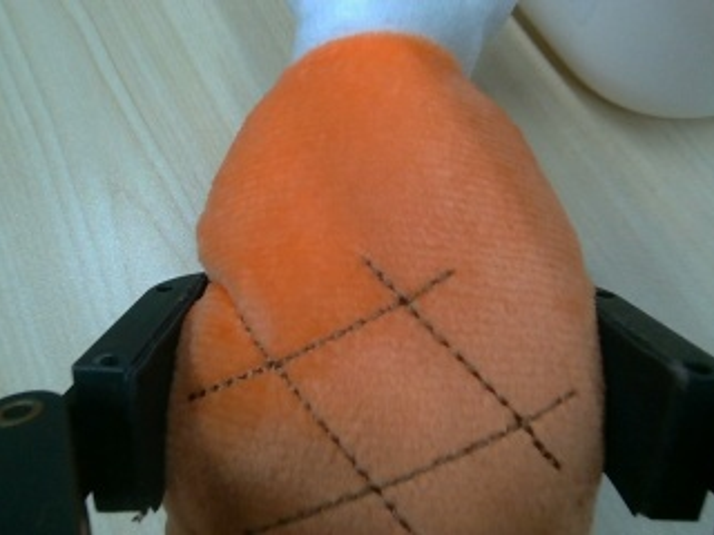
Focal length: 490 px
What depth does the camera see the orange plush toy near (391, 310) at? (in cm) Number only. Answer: 5.9
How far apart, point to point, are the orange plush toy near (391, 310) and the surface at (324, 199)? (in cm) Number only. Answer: 1.7
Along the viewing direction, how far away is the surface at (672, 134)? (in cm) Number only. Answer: 13.3
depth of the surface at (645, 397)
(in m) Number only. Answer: 0.068
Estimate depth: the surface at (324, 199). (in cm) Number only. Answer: 6.3
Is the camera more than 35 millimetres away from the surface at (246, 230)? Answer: yes
